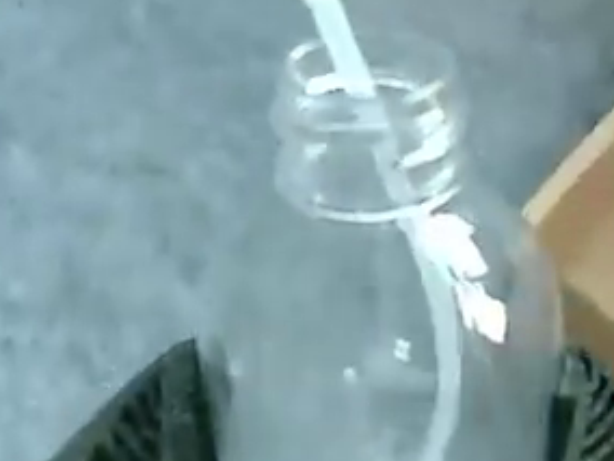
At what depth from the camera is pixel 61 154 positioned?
28.9cm

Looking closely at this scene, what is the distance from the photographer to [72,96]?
0.30 m

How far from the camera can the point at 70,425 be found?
0.24 metres

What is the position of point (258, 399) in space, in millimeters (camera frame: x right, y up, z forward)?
(-6, -21, 123)

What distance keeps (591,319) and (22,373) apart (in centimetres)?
13.9

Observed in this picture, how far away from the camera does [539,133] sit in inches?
11.17

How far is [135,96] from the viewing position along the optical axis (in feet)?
0.98

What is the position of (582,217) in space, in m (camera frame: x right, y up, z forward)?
(0.071, 0.003, 0.247)

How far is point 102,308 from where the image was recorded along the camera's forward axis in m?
0.26

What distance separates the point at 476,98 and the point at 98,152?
0.369ft

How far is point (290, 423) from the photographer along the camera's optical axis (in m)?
0.12

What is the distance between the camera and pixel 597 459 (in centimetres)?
10.3

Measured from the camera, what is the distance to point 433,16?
1.029 feet

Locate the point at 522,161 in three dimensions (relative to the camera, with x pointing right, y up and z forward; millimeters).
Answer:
(62, 20, 278)
